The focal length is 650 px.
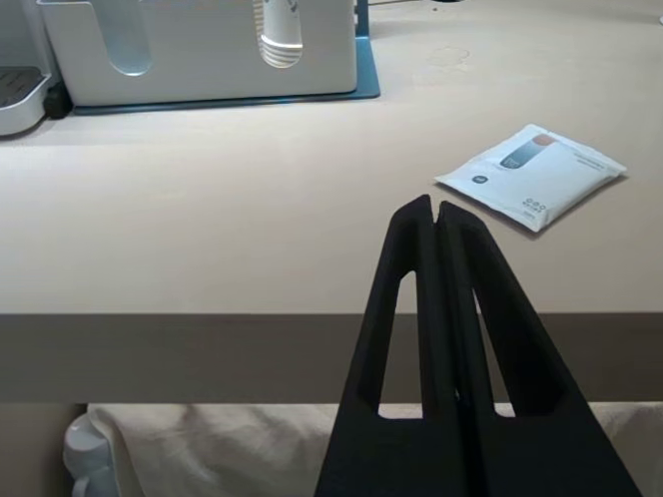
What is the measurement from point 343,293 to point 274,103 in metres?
0.285

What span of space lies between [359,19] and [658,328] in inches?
19.30

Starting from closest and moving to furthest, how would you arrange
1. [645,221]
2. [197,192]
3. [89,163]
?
[645,221]
[197,192]
[89,163]

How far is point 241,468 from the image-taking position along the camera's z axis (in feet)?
2.417

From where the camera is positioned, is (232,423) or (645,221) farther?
(232,423)

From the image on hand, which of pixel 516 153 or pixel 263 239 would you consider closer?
pixel 263 239

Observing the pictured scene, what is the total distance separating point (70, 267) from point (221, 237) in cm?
10.3

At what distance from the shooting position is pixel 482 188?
19.46 inches

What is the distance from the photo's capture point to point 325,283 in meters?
0.428

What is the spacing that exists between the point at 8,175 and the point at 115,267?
0.177 metres

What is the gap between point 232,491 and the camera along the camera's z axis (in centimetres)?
74.6

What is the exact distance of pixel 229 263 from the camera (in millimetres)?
449

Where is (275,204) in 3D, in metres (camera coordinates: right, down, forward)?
(-0.043, -0.034, 0.502)

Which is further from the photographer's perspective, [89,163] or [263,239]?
[89,163]

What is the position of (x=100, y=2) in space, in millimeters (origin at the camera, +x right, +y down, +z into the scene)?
(-203, -217, 586)

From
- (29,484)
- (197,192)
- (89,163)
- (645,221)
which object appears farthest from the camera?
(29,484)

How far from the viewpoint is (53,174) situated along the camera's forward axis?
556 millimetres

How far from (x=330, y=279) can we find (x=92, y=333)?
157 mm

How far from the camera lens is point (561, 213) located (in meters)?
0.472

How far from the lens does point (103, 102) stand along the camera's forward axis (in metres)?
0.637

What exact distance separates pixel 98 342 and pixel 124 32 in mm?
305

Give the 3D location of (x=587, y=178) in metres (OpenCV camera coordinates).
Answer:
(0.199, -0.055, 0.494)

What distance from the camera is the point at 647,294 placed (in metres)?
0.401
